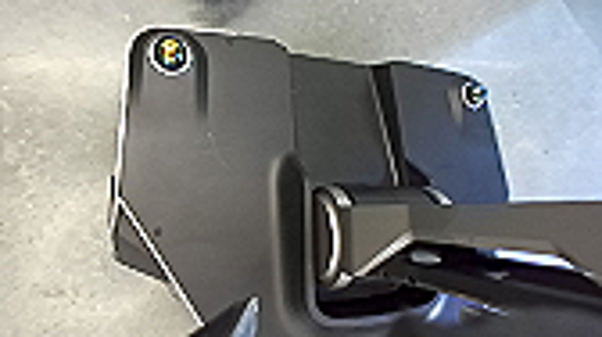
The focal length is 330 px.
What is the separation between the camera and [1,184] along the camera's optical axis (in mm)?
609

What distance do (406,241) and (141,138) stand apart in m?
0.34

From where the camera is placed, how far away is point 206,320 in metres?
0.38

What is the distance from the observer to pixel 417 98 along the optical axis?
593 millimetres

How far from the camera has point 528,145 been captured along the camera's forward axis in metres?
1.14

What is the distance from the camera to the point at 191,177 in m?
0.42

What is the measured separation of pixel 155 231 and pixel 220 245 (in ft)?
0.26

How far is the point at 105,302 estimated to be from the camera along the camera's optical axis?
64.3 centimetres

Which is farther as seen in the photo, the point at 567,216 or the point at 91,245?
the point at 91,245

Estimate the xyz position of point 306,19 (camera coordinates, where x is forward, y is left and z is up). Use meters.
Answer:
(0.871, -0.015, 0.400)

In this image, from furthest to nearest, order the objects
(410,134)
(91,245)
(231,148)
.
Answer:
(91,245) > (410,134) > (231,148)

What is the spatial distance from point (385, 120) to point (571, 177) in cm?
105.4

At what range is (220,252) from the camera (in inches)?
15.92

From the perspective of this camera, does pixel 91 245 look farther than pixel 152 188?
Yes

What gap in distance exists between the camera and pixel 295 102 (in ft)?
1.77

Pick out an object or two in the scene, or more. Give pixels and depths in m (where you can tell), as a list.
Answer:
- silvery ring [335,227]
- angular grey jointed bar [370,234]: 0.343 m

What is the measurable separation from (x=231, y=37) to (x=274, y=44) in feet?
0.22

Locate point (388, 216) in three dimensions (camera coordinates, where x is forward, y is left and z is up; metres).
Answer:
(0.330, -0.089, -0.049)
